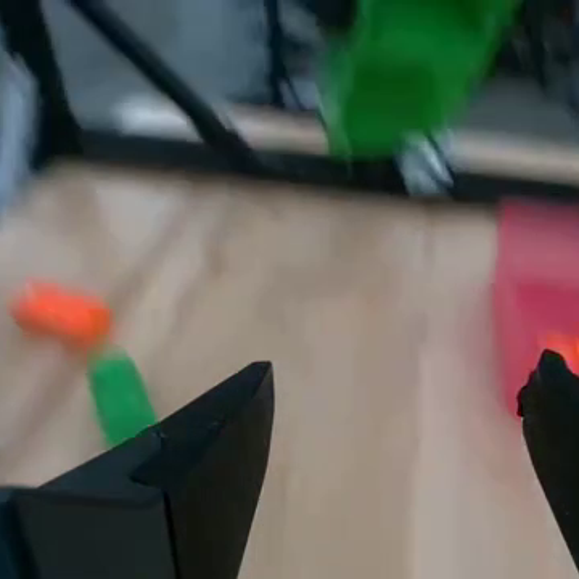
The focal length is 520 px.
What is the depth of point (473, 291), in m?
0.440
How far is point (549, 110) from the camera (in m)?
3.048
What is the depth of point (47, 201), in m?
0.517
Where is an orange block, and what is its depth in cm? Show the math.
Location: (57, 312)
Endpoints: (16, 298), (109, 331)
Span in the image = sqrt((109 - 16)**2 + (331 - 298)**2) = 99 px
Actual span ~ 7.2 cm
Distance from the camera = focal length * actual span / span in the image = 520 * 7.2 / 99 = 37.8 cm
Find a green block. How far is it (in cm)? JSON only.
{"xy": [124, 409], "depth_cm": 29.5}
